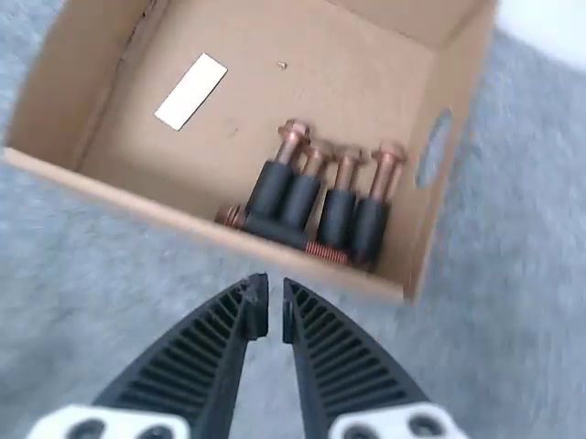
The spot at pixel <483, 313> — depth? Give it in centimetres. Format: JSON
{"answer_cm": 26.2}

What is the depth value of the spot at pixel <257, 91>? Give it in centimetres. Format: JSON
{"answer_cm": 26.3}

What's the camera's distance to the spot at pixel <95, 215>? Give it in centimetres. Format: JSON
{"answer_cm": 23.8}

